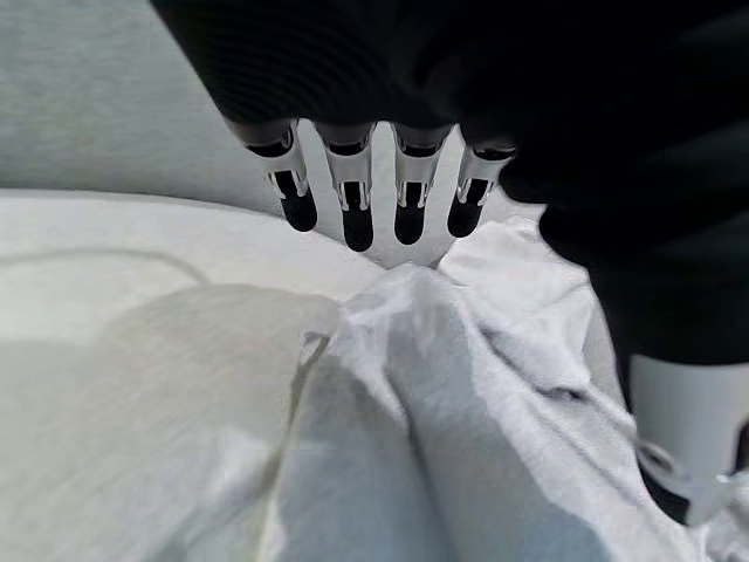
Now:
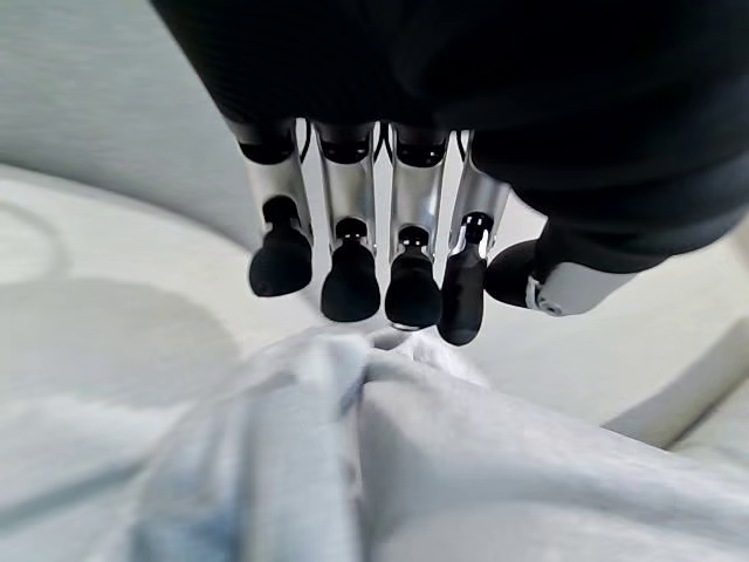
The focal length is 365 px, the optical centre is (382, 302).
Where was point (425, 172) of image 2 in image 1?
on the gripper
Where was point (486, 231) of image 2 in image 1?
moved
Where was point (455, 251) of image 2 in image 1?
moved
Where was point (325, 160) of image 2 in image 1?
on the gripper
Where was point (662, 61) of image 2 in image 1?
on the gripper
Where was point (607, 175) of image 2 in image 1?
on the gripper
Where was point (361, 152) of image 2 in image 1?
on the gripper
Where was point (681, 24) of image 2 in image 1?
on the gripper
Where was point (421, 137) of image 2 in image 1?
on the gripper
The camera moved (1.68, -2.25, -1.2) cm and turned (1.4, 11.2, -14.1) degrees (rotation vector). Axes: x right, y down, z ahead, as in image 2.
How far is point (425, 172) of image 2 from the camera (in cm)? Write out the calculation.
Same point in image 1: it moves with the camera, so can't triangulate
Estimated depth ≈ 11.9 cm
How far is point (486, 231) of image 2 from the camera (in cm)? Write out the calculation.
Same point in image 1: it moved, so can't triangulate
Estimated depth ≈ 13.0 cm
